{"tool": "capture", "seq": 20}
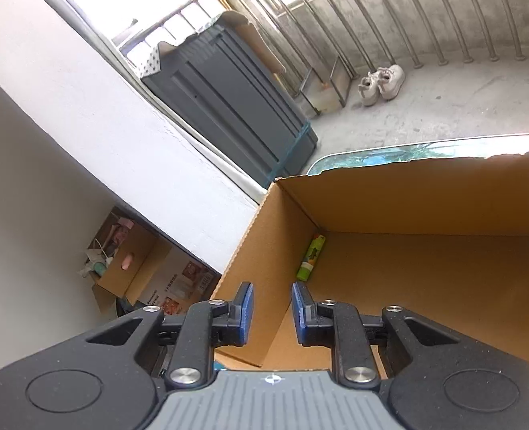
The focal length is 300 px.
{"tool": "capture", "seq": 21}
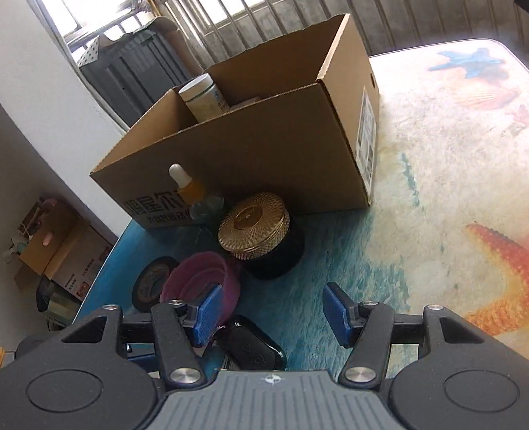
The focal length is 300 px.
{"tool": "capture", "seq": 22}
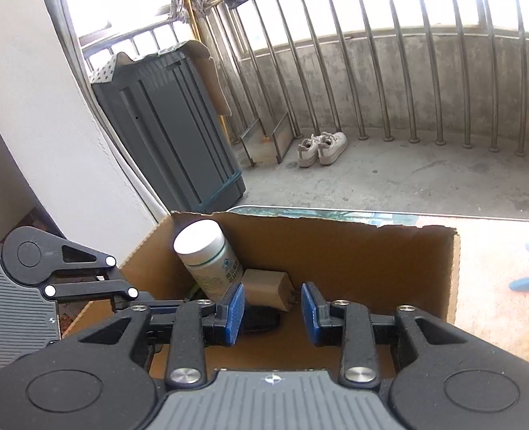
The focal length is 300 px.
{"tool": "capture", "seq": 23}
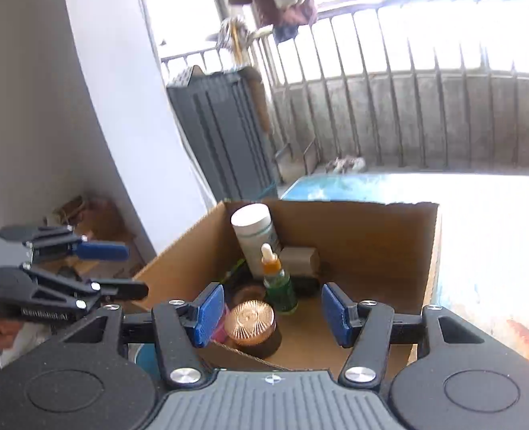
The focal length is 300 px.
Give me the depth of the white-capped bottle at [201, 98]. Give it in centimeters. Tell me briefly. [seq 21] That's 37cm.
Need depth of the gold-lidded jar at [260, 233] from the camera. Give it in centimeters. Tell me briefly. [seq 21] Somewhere near 20cm.
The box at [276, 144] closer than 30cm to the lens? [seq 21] yes
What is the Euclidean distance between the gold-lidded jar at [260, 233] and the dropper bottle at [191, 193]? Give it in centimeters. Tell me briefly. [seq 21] roughly 7cm
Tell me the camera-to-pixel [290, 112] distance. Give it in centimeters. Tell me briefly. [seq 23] It's about 206cm away.
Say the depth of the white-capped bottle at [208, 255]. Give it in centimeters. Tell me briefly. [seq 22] The depth is 27cm.
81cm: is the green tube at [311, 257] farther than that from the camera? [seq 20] no
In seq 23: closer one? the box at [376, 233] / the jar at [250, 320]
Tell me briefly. The jar, I think.
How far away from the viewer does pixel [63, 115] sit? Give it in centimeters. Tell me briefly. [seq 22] Depth: 68cm.
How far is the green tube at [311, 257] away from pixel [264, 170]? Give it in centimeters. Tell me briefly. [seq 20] Close to 88cm.
